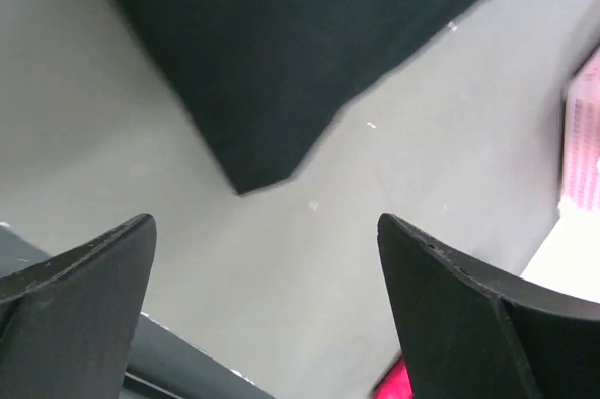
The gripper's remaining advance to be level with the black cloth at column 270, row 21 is 103 mm.
